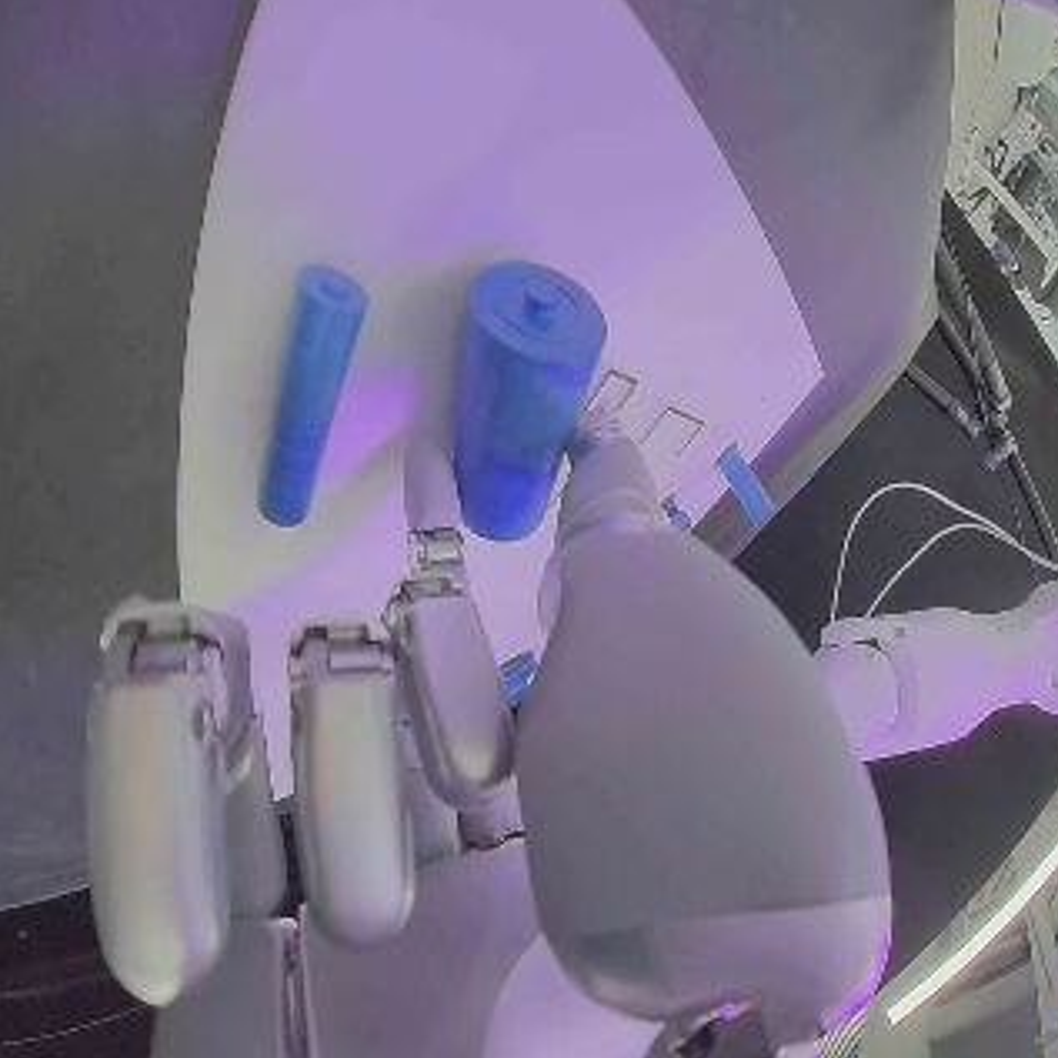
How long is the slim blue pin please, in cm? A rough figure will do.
5
